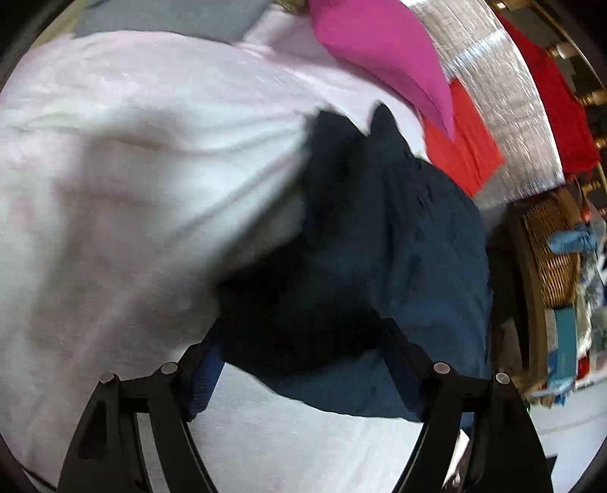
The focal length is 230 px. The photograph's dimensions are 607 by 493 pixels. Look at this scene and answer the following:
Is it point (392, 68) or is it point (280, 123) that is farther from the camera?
point (392, 68)

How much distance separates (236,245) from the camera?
12.9 centimetres

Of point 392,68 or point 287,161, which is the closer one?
point 287,161

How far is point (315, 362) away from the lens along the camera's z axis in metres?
0.113

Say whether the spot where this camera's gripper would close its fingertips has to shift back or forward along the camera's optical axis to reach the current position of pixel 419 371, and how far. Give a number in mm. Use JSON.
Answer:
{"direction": "back", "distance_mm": 58}

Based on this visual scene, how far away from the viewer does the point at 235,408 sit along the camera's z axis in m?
0.105

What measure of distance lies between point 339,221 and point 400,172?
0.094 metres

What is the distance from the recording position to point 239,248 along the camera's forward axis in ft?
0.426

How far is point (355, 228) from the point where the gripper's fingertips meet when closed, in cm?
6.2

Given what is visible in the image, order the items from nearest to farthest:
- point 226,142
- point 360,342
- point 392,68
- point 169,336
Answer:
point 169,336, point 360,342, point 226,142, point 392,68

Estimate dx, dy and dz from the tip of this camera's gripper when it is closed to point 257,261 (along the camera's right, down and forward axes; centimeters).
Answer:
(-2.7, -3.3, 0.4)

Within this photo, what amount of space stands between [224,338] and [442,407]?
9.6 centimetres

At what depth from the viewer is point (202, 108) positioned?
0.141 m

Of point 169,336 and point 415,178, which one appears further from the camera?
point 415,178

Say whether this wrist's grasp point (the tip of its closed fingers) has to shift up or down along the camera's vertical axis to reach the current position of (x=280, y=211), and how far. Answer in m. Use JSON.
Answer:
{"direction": "up", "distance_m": 0.067}

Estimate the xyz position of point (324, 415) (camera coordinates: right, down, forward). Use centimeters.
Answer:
(1.5, 11.1, 13.7)

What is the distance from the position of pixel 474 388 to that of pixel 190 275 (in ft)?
0.443

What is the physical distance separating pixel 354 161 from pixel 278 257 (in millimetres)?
97

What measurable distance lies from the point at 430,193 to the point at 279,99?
179 millimetres

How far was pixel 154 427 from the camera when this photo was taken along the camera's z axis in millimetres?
43

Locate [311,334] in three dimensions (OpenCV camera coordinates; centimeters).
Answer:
(0.4, 4.0, 11.8)

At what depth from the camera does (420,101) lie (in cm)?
30.3

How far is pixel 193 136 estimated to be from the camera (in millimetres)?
130

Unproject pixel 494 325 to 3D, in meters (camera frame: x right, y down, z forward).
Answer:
(0.850, 0.297, 0.740)

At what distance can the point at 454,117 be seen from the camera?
53.7 centimetres

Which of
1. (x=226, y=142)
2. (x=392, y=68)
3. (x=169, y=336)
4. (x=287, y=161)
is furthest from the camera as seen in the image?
(x=392, y=68)

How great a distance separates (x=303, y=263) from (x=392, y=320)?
0.057 meters
